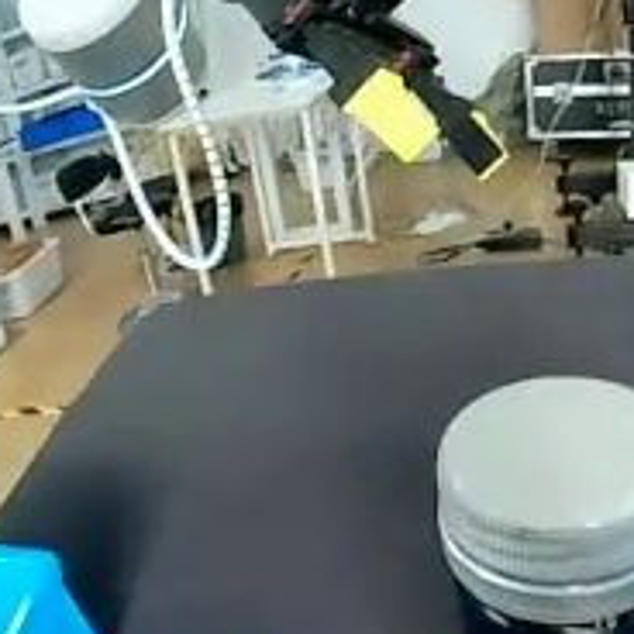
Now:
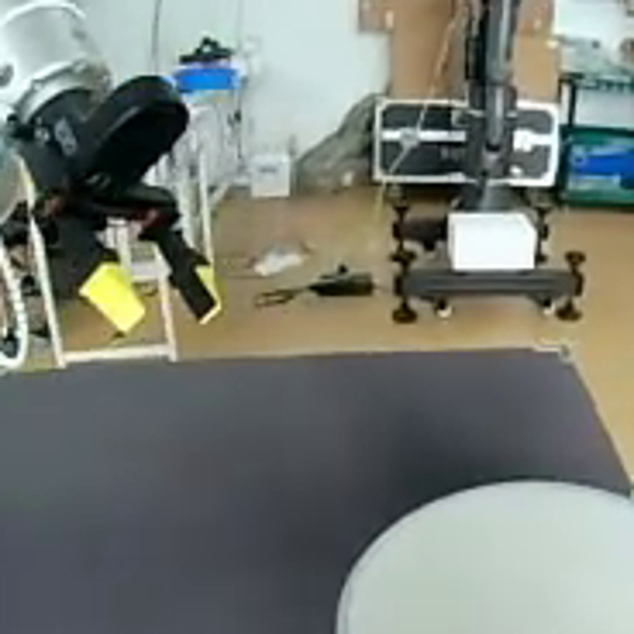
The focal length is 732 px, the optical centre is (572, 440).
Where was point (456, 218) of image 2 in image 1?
[626, 167]
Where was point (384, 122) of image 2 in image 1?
[535, 79]
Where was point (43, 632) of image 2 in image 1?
[265, 574]
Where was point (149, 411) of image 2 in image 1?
[375, 319]
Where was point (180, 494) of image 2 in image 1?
[435, 402]
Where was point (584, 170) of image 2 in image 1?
out of view
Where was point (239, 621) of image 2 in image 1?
hidden
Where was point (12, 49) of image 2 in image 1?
out of view
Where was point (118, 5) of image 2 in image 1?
out of view
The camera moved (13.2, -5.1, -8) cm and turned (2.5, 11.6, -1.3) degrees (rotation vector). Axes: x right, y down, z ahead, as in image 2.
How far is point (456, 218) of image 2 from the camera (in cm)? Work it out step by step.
In image 1: (626, 167)
Lens distortion: too large to triangulate
Estimated depth ≈ 244.7 cm
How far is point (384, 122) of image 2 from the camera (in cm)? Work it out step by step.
In image 1: (535, 79)
Lens distortion: too large to triangulate
Estimated depth ≈ 334.3 cm
